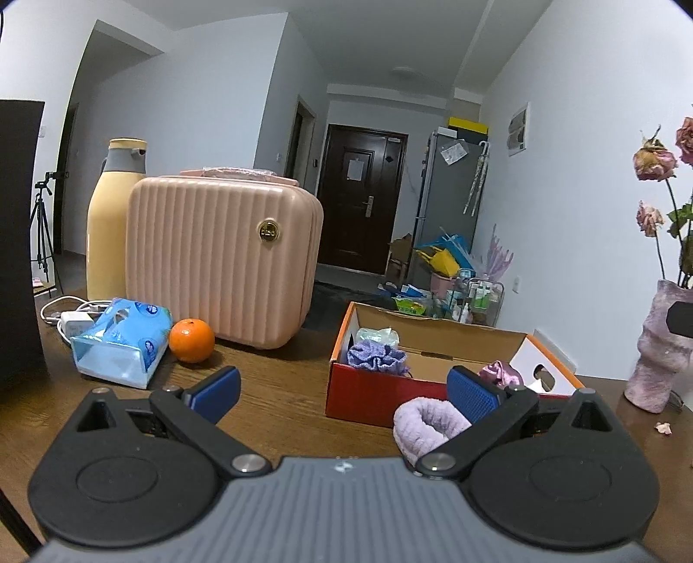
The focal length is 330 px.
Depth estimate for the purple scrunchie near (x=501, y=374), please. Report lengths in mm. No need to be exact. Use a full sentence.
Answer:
The range from the camera to the purple scrunchie near (x=501, y=374) is 380 mm.
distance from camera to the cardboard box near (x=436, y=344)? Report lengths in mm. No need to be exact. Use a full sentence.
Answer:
Measured from the camera, the cardboard box near (x=436, y=344) is 537 mm away.
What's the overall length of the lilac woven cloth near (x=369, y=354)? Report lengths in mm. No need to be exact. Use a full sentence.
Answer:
The estimate for the length of the lilac woven cloth near (x=369, y=354) is 58 mm.
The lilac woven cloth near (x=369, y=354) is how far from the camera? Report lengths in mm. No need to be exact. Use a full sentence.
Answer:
The distance between the camera and the lilac woven cloth near (x=369, y=354) comes out to 323 mm.
